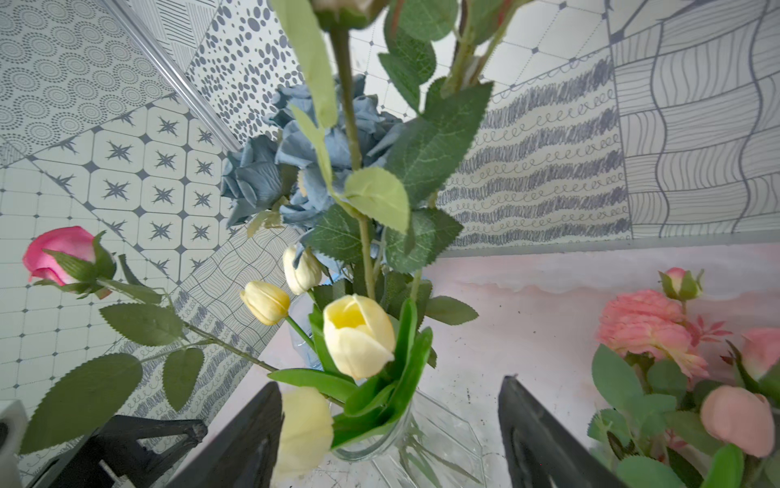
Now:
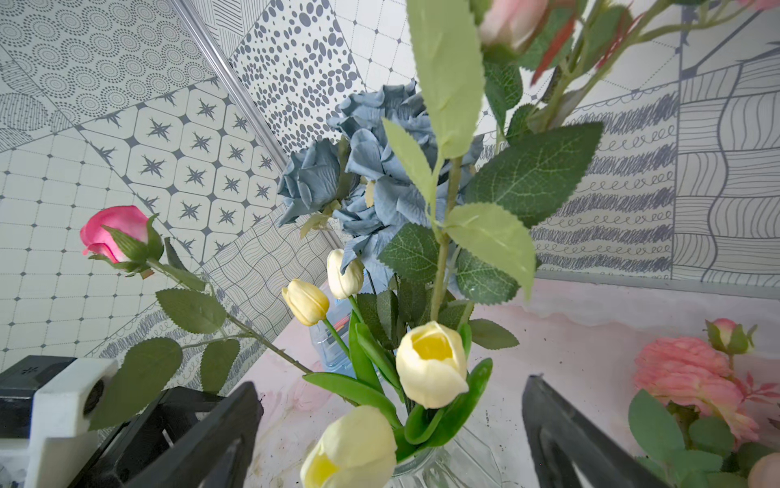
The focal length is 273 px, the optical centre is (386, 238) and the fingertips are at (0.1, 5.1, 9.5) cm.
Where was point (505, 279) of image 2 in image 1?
[423, 245]
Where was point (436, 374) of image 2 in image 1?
[351, 342]
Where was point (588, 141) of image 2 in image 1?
[480, 101]
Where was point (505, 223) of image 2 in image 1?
[391, 185]
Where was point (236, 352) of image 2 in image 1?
[200, 361]
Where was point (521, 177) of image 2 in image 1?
[427, 144]
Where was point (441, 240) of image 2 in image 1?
[353, 213]
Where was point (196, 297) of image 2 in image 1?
[148, 310]
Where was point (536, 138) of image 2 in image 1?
[439, 105]
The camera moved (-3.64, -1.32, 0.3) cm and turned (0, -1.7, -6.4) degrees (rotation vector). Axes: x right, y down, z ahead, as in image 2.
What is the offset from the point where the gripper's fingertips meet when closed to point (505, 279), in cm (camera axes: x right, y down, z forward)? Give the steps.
In image 1: (423, 245)
Lens distortion: small
Without the rotation = (423, 245) rotated by (0, 1.7, 6.4) degrees = (430, 250)
Parallax in x = 430 - 505 = -75 px
Pixels from centre = 430 - 386 = 44 px
Depth = (focal length * move right - pixels from centre * move ahead) / parallax = (273 * (-3.64) - 44 * 0.3) / (-75) = (-993.72 - 13.2) / (-75) = -1006.92 / (-75) = 13.4 cm
Right of the camera = (x - centre x) * depth / focal length = (505 - 386) * 13.4 / 273 = 5.8 cm
Down from the camera = (y - centre y) * depth / focal length = (279 - 238) * 13.4 / 273 = 2.0 cm
Offset = (right, down, depth) - fingertips = (5.8, 2.0, 13.4) - (0.1, 5.1, 9.5) = (5.7, -3.1, 3.9) cm
Between the fingers? no
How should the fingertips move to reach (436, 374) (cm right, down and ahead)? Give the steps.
In image 1: (351, 342)
Lens distortion: small
Without the rotation = (351, 342) rotated by (0, 1.7, 6.4) degrees = (348, 338)
Parallax in x = 348 - 436 = -88 px
Pixels from centre = 348 - 386 = -38 px
Depth = (focal length * move right - pixels from centre * move ahead) / parallax = (273 * (-3.64) - (-38) * 0.3) / (-88) = (-993.72 - (-11.4)) / (-88) = -982.32 / (-88) = 11.2 cm
Right of the camera ~ 2.1 cm
Down from the camera ~ 5.2 cm
Offset = (right, down, depth) - fingertips = (2.1, 5.2, 11.2) - (0.1, 5.1, 9.5) = (2.0, 0.1, 1.7) cm
Between the fingers? maybe
